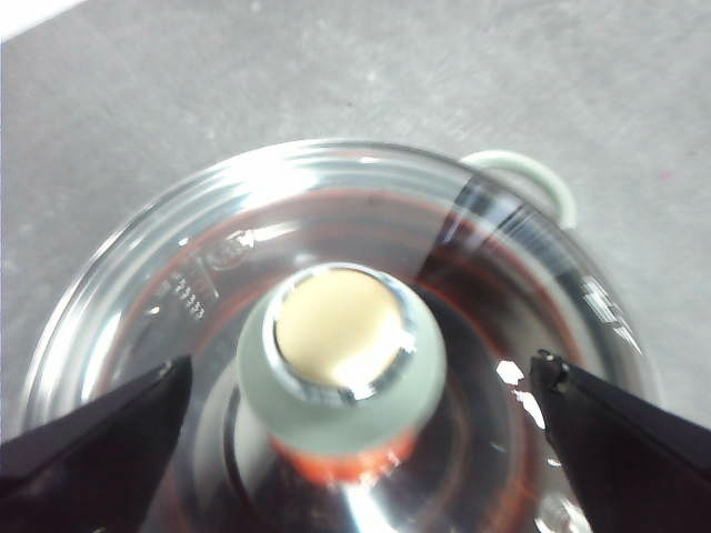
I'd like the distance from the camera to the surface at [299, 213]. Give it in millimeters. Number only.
257
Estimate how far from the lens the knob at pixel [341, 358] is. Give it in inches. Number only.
5.9
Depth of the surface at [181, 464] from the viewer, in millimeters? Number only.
268
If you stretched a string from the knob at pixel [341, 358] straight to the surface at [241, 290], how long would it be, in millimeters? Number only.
124
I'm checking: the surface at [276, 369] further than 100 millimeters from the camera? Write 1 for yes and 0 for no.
1
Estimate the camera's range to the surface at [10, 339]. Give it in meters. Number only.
0.357
